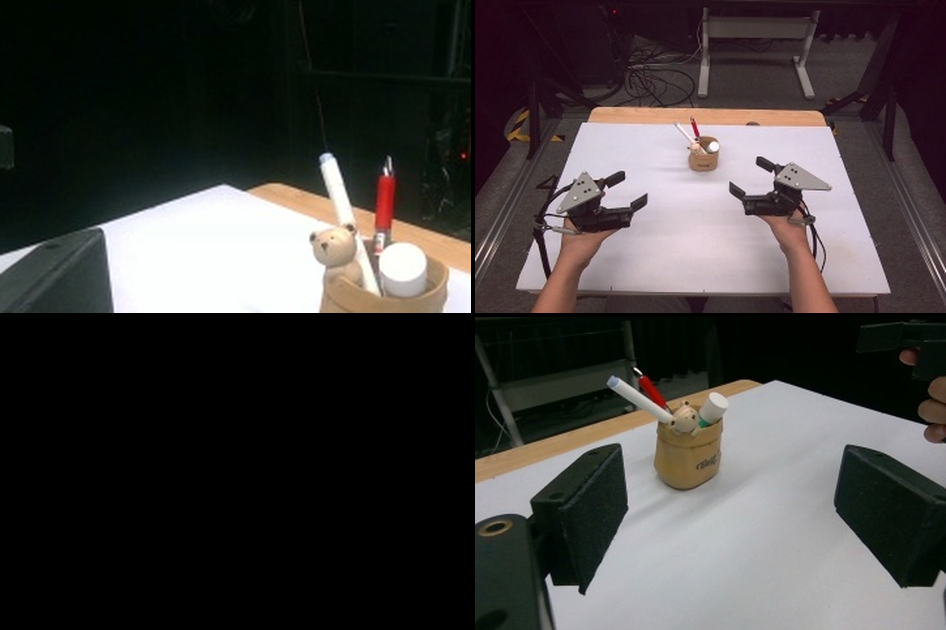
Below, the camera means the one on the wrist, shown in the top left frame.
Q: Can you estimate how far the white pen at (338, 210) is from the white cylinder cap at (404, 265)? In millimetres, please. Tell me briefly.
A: Best guess: 79 mm.
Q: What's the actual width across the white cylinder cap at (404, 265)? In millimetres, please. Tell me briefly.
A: Around 24 mm, I'd say.
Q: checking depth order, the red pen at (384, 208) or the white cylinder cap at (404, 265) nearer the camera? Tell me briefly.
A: The white cylinder cap is nearer the lens.
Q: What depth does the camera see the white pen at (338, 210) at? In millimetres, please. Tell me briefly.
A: Somewhere near 305 mm.
